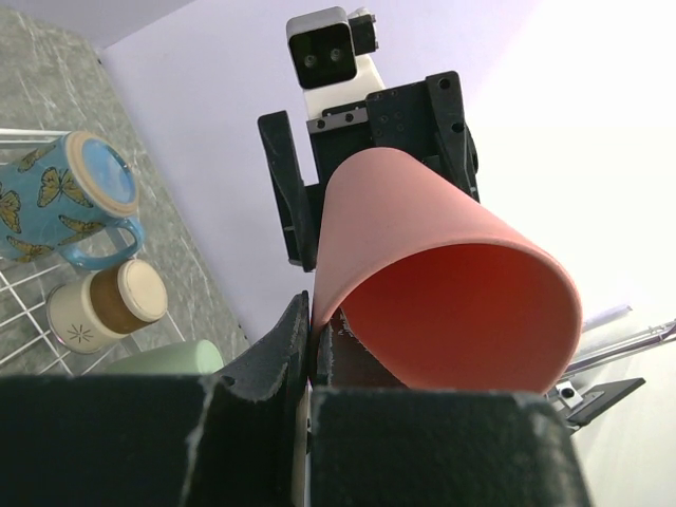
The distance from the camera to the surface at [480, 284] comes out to 17.1 centimetres.
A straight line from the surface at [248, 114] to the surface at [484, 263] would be 77.3 centimetres long.
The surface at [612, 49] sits 80.6 centimetres from the camera.
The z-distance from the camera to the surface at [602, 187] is 88.0 centimetres.
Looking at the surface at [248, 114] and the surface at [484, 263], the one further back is the surface at [248, 114].
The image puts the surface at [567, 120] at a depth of 84.3 centimetres.
